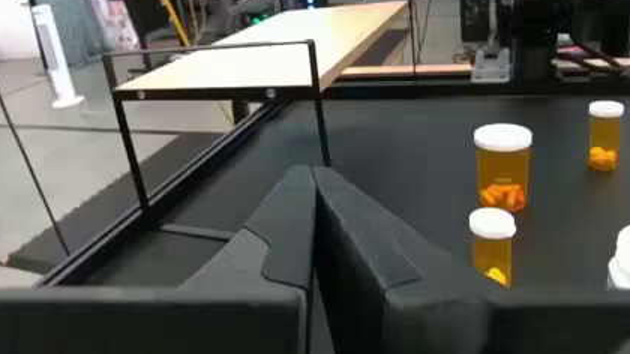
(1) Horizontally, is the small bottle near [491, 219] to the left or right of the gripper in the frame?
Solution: right
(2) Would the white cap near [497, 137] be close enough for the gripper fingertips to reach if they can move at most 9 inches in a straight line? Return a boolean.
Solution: False
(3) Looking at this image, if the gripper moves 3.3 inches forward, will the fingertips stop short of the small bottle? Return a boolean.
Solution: True
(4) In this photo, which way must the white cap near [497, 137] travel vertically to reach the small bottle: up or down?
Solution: down
